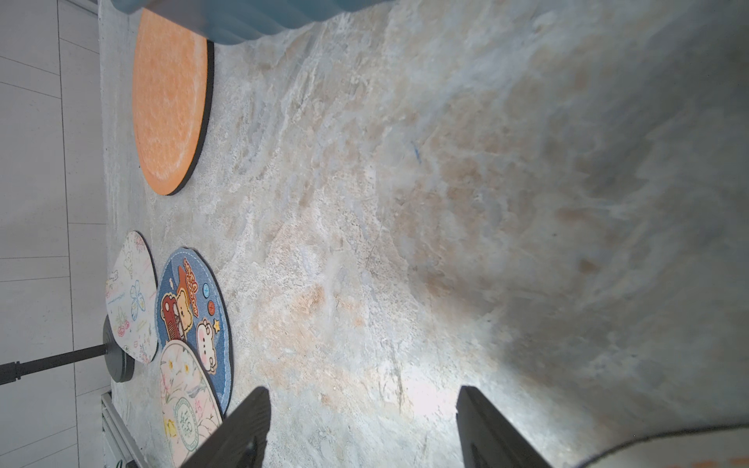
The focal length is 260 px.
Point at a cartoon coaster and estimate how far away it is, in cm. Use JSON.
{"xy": [131, 281], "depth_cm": 41.4}
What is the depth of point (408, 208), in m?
0.131
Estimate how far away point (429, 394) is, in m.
0.128
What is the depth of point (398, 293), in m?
0.136
